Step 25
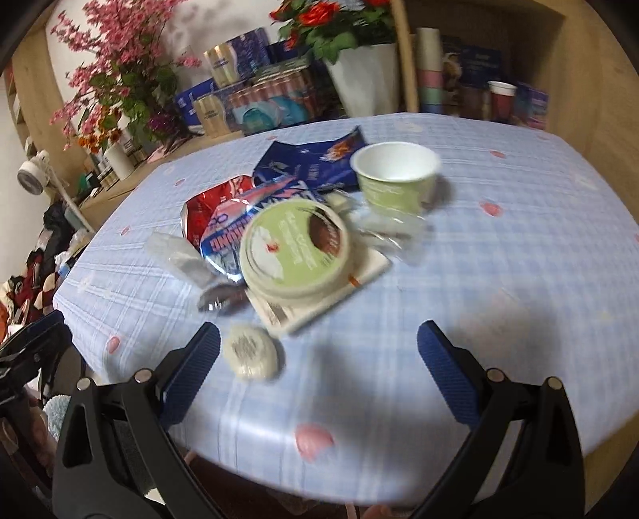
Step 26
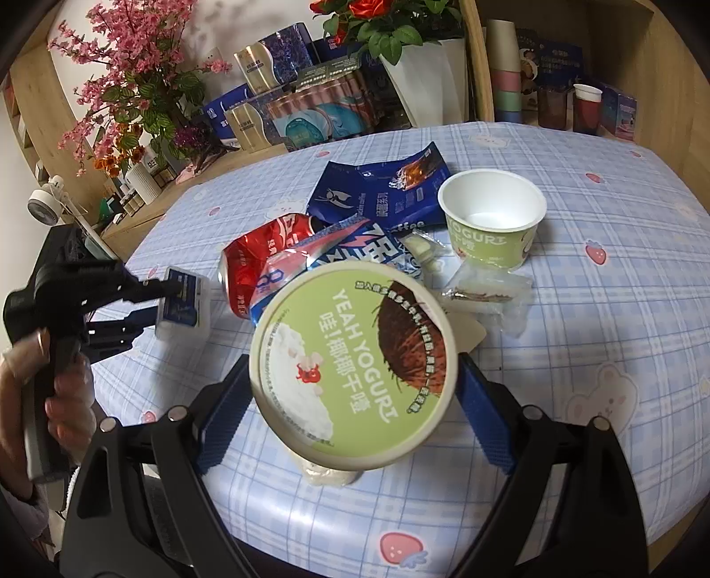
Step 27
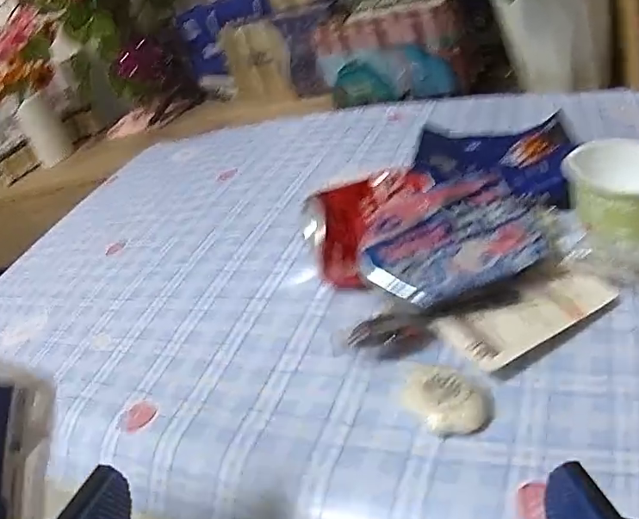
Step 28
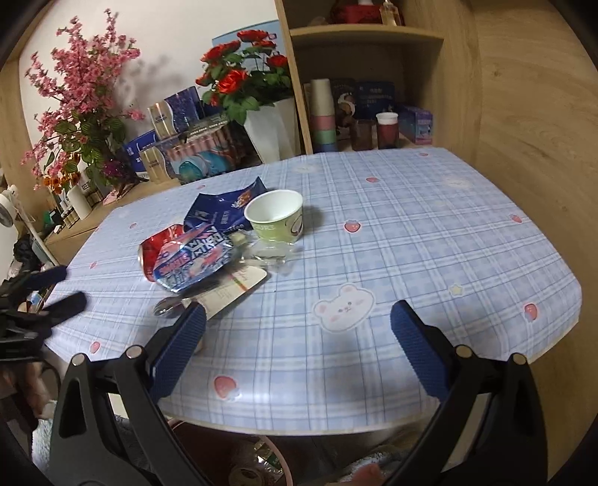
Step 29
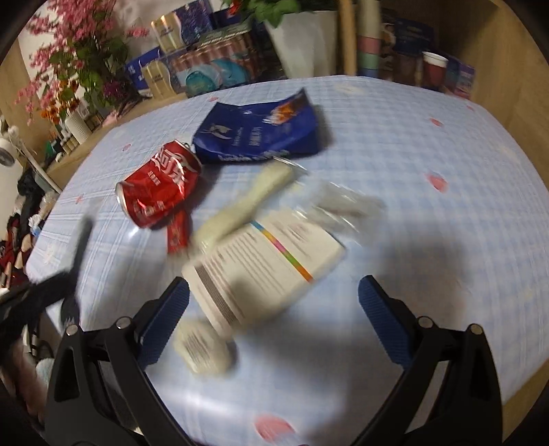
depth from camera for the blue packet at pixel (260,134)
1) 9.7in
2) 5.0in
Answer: 1)
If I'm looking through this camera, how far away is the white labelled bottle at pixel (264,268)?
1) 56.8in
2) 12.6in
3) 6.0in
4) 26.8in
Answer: 3)
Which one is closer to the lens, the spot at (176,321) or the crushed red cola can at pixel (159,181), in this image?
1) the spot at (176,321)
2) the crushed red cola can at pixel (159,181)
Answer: 1)
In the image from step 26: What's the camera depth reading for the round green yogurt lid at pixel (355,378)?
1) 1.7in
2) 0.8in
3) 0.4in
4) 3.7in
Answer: 4)
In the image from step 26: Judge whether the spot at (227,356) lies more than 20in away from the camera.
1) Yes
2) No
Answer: 2)
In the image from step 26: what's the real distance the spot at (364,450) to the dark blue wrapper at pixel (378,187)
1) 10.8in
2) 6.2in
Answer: 1)
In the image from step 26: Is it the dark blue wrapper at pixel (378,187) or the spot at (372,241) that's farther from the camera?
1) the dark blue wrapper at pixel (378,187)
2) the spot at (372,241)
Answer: 1)
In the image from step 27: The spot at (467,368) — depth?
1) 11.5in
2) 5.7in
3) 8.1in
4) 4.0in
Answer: 1)
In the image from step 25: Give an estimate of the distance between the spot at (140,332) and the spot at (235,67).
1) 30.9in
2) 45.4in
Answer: 1)
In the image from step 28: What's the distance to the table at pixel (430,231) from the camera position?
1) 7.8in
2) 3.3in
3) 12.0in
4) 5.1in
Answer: 3)
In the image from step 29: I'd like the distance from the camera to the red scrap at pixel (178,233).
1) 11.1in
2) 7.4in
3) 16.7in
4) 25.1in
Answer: 2)
